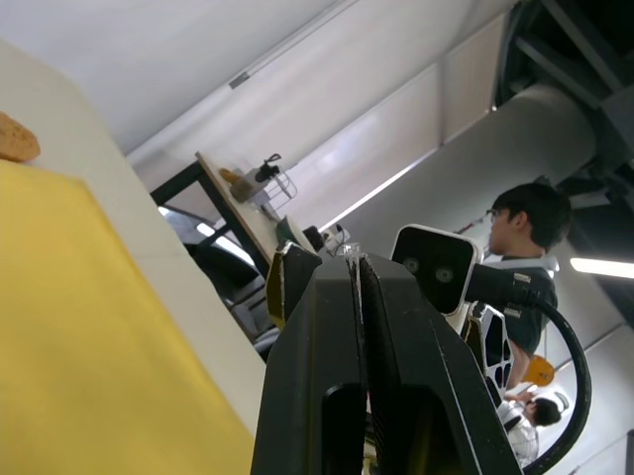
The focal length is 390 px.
<question>does the camera sit more than 15 inches from pixel <113, 216></question>
<answer>yep</answer>
<question>Along the optical axis, what's the offset from pixel <429, 336> to pixel <163, 291>?</question>
<answer>18.6 inches</answer>
<question>Depth reading at pixel <31, 150>?</question>
<answer>16.6 inches</answer>
<question>Pixel <200, 393> — depth?</question>
<answer>17.2 inches</answer>
<question>Measure how far pixel <95, 242> and pixel <31, 150> are from each other.</question>
<answer>4.7 inches</answer>
<question>What's the range from the camera to pixel <95, 242>?</question>
<answer>17.2 inches</answer>
<question>Pixel <429, 336> to pixel <163, 291>, how far?</question>
<answer>20.8 inches</answer>
<question>Give me the range from the camera to pixel <101, 283>.</question>
<answer>15.9 inches</answer>
